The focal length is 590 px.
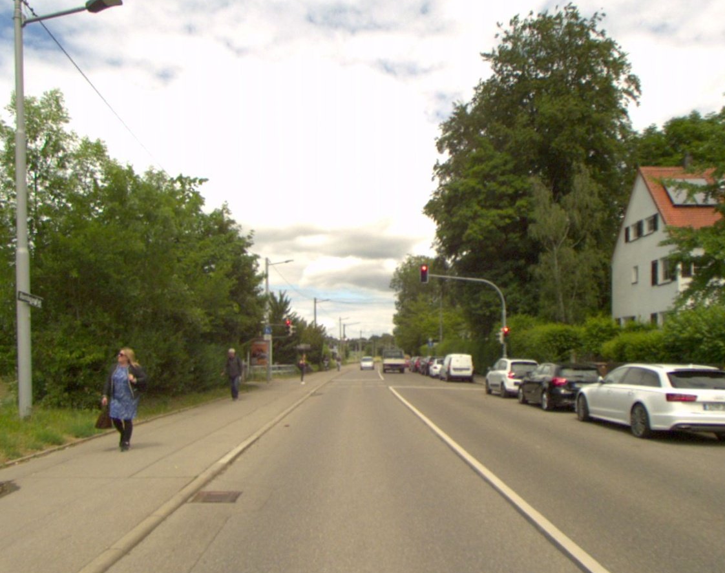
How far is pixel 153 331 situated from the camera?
17351mm

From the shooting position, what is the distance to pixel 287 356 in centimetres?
4731

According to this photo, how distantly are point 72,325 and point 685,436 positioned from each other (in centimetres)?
1321

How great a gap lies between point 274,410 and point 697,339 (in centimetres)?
1232

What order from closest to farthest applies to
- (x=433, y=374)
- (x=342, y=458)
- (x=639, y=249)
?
(x=342, y=458) < (x=639, y=249) < (x=433, y=374)

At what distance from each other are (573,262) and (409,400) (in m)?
18.1

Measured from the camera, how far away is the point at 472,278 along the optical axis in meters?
40.9

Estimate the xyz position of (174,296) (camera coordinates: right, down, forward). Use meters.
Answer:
(-6.28, 0.37, 19.51)

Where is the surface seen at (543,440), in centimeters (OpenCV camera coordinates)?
(358, 307, 1150)

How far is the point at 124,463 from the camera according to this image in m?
8.75

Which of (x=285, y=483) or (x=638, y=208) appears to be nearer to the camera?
(x=285, y=483)

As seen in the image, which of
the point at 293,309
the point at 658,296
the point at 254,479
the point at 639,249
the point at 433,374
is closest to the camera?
the point at 254,479

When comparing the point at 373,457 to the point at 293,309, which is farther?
the point at 293,309

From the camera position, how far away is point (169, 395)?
18.8 m

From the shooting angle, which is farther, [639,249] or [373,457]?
[639,249]

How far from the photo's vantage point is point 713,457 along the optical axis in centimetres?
1008

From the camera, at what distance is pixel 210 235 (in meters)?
27.0

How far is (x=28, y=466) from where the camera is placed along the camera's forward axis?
27.3 ft

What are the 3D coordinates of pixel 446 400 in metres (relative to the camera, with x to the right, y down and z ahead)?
(3.06, 4.21, 21.45)

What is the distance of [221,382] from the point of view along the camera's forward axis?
24.2m

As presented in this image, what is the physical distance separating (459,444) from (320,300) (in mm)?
65666

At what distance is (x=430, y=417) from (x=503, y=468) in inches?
268

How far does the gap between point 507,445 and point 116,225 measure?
11.6m
